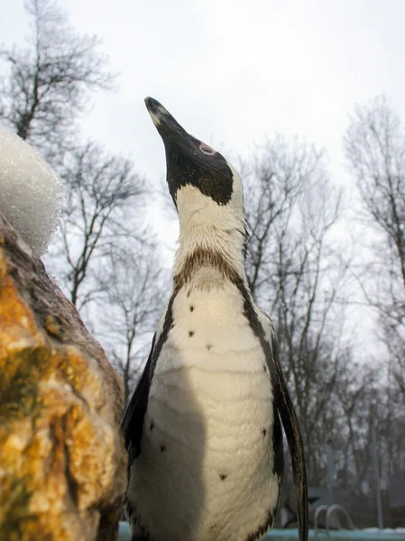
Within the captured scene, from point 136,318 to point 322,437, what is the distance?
7530 millimetres

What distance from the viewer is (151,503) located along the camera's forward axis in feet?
4.02

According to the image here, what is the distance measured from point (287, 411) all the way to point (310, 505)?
10116 millimetres

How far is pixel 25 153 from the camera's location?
3.05 feet

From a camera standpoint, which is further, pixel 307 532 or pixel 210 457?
pixel 307 532

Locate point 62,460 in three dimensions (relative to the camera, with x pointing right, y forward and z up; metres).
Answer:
(-0.16, 0.58, -0.21)

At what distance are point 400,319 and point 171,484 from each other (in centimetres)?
989

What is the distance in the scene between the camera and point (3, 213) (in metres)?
0.86

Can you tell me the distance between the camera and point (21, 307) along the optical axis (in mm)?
650

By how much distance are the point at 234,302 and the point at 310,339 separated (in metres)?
12.7

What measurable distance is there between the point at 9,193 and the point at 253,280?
10.7 metres

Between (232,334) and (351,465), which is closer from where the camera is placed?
(232,334)

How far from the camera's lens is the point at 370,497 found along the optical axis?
45.5 ft

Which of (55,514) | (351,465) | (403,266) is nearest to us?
(55,514)

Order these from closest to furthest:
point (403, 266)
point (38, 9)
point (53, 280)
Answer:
point (53, 280) → point (38, 9) → point (403, 266)

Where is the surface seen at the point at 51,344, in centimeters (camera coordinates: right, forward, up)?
(-19, 66, -10)

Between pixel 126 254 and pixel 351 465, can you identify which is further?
pixel 351 465

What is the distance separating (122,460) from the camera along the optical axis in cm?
67

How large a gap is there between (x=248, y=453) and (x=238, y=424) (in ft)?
0.24

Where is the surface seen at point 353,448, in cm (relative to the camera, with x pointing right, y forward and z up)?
(674, 2308, -797)

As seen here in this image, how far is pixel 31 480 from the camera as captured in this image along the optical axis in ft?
1.80

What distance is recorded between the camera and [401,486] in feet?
33.4

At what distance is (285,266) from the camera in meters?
13.1
